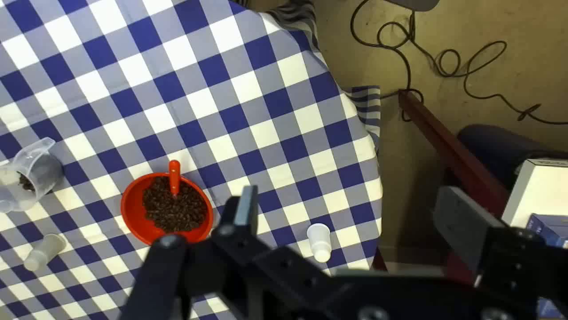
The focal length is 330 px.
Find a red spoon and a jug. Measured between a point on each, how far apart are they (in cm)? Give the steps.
Red spoon: pixel (174, 175), depth ≈ 51.5 cm
Jug: pixel (37, 169), depth ≈ 54.5 cm
Gap in the image plane ≈ 23.8 cm
Depth gap = 54.5 - 51.5 = 3.0 cm
Straight-line distance = √(gap in the image plane² + depth gap²) = √(23.8² + 3.0²) = 24.0 cm
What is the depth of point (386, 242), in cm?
151.4
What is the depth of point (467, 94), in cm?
121.4
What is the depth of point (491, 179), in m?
0.715
